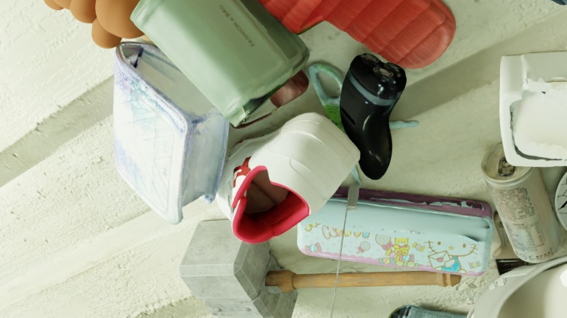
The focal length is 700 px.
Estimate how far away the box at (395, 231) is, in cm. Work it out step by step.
Edges: (296, 225), (491, 246)
Real size across the view ≈ 21.6 cm
Size in pixels = √((491 - 296)² + (246 - 225)²) = 196 px
Depth = focal length × real size / size in pixels = 700 × 21.6 / 196 = 77.1 cm
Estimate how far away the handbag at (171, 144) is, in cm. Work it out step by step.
Edges: (114, 62), (220, 177)
Real size across the view ≈ 15.8 cm
Size in pixels = √((220 - 114)² + (177 - 62)²) = 156 px
Depth = focal length × real size / size in pixels = 700 × 15.8 / 156 = 70.9 cm
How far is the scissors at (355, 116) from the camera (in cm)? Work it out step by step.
Edges: (316, 61), (377, 180)
Real size across the view ≈ 13.6 cm
Size in pixels = √((377 - 316)² + (180 - 61)²) = 134 px
Depth = focal length × real size / size in pixels = 700 × 13.6 / 134 = 71.0 cm
